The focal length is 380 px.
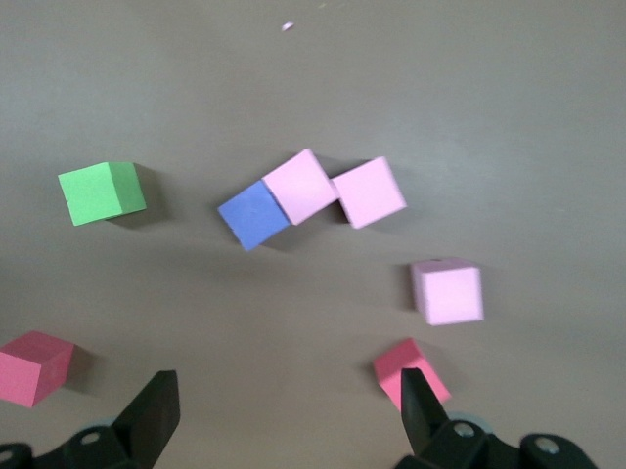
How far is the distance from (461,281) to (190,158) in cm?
35.1

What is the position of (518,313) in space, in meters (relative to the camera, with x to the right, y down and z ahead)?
(0.259, 0.098, 0.478)

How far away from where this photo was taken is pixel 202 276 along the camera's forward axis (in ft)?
1.60

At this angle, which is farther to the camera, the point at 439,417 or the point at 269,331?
the point at 269,331

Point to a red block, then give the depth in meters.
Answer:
[399,358], 0.461 meters

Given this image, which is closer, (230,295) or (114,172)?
(114,172)

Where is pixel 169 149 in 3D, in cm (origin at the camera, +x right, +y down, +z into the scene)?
(-17.9, -10.6, 46.4)

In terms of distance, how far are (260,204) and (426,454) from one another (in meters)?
0.34

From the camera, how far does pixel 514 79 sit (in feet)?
1.44

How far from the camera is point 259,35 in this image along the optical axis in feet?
1.44

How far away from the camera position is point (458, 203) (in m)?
0.46

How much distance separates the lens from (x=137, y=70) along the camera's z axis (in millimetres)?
451

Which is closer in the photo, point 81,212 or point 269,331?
point 81,212

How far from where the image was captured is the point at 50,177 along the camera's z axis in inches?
18.71

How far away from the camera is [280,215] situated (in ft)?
1.36

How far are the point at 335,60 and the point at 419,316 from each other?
1.084 ft

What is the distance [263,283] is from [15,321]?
34.4 cm

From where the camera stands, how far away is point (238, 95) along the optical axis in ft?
1.48
